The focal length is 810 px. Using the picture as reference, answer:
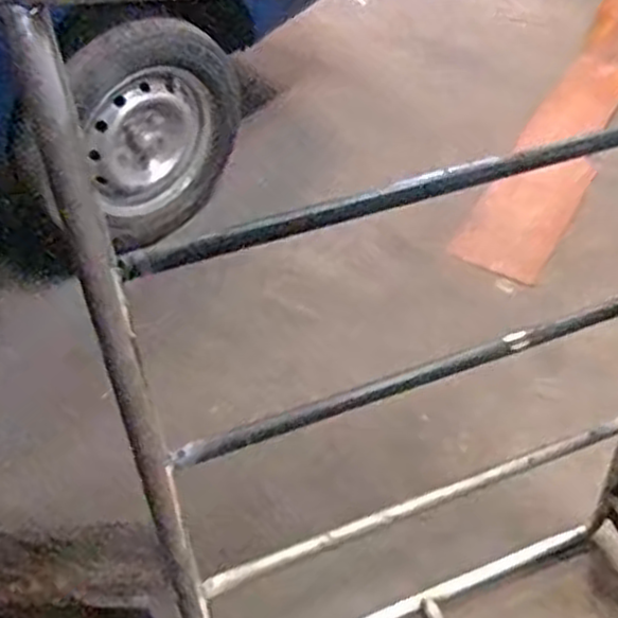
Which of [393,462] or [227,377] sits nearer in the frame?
[393,462]

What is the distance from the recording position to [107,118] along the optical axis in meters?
1.96

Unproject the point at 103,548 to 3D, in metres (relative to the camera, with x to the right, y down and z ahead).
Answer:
(-0.384, 0.438, 1.645)

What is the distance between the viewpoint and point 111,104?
1.94 meters

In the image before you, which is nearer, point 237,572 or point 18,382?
point 237,572

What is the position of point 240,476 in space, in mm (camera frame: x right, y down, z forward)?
(-144, 347, 1829)

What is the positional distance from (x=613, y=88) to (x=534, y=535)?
1.64 meters

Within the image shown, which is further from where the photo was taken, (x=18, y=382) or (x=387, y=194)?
(x=18, y=382)

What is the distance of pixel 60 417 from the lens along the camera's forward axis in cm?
205.5

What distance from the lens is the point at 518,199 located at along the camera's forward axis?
7.105ft

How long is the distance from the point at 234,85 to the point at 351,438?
0.99 m

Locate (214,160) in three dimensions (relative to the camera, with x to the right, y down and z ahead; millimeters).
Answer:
(-259, -416, 2211)

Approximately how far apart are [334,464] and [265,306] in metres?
0.54

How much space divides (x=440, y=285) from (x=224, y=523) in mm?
804

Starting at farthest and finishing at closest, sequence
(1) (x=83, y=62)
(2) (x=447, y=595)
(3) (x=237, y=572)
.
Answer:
1. (1) (x=83, y=62)
2. (2) (x=447, y=595)
3. (3) (x=237, y=572)

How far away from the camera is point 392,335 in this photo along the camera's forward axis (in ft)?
7.09

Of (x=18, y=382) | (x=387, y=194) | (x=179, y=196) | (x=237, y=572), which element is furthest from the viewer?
(x=179, y=196)

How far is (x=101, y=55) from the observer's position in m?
1.85

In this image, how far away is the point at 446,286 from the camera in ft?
7.06

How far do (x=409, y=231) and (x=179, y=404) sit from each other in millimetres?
758

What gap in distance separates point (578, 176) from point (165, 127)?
3.623ft

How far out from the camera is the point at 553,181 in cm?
214.8

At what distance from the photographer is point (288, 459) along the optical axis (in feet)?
6.08
